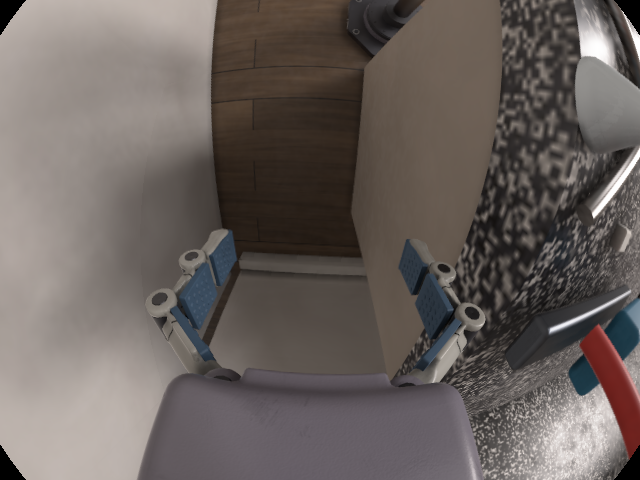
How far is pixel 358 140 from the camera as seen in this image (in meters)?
0.90

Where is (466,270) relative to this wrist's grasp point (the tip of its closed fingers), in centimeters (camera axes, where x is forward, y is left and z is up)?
(1.9, -12.0, -1.9)

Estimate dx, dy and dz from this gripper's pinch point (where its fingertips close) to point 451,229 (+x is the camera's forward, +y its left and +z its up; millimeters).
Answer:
(91, -151, 17)

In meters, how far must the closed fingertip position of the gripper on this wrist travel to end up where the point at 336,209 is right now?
0.94

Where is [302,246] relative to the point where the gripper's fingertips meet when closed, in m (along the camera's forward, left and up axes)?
(1.036, 0.089, -0.028)

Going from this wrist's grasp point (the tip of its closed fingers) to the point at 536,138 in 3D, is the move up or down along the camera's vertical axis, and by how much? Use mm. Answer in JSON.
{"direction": "up", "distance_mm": 64}

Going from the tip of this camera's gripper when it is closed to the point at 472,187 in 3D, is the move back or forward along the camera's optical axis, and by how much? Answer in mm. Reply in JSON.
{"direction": "forward", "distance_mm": 50}

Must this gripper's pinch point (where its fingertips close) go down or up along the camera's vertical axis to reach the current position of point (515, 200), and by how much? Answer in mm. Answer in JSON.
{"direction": "up", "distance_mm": 30}

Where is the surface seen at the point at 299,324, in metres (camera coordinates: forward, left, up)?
(0.895, 0.084, -0.347)

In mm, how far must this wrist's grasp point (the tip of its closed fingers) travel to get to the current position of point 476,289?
124

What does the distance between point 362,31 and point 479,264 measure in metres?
0.95

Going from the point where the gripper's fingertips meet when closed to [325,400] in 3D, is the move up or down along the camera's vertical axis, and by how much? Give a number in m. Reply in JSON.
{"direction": "down", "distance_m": 0.029}

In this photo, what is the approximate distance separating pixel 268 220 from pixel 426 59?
968mm

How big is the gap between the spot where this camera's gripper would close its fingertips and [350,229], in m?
0.99

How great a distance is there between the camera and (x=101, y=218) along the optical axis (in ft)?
1.16

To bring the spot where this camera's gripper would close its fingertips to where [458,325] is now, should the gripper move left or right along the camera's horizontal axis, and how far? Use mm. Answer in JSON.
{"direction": "right", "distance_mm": 56}

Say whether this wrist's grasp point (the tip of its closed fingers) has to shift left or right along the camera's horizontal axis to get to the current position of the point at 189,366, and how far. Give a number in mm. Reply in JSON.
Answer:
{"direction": "left", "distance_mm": 45}

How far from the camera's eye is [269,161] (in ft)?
3.12

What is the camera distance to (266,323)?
2.905ft

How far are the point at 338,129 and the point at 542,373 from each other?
1.02 metres
